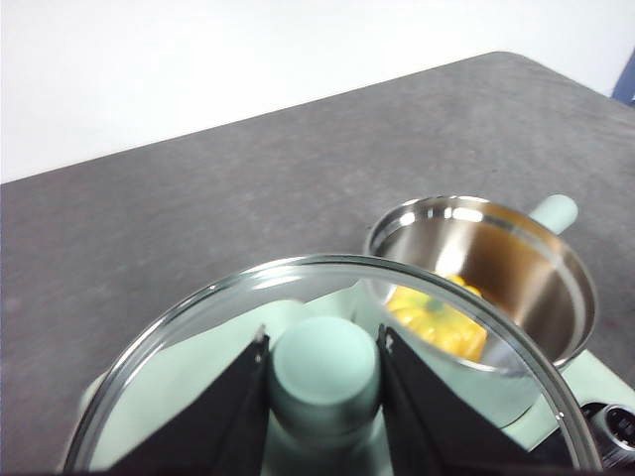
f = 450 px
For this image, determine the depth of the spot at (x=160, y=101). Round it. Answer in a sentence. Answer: The spot at (x=160, y=101) appears at a camera distance of 60 centimetres.
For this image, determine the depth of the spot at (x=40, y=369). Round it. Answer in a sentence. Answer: The spot at (x=40, y=369) appears at a camera distance of 38 centimetres.
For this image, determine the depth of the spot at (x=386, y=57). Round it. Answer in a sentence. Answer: The spot at (x=386, y=57) appears at a camera distance of 78 centimetres.
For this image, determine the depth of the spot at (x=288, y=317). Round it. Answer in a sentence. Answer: The spot at (x=288, y=317) appears at a camera distance of 18 centimetres.
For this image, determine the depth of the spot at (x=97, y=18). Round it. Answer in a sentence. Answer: The spot at (x=97, y=18) appears at a camera distance of 49 centimetres.
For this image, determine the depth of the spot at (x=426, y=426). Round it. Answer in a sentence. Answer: The spot at (x=426, y=426) appears at a camera distance of 8 centimetres.
